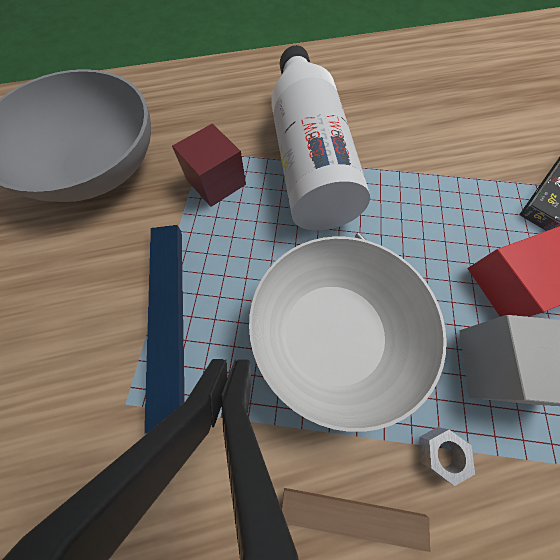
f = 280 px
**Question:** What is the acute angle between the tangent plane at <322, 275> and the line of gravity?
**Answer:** 39 degrees.

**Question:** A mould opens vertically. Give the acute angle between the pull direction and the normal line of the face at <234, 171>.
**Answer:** 90 degrees.

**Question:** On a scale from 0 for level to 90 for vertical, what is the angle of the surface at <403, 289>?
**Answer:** 63 degrees.

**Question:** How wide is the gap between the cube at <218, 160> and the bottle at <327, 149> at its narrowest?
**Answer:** 1.3 in.

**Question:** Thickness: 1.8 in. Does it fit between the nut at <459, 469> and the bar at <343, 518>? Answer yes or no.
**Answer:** No.

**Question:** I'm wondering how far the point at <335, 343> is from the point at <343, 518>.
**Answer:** 4.0 in.

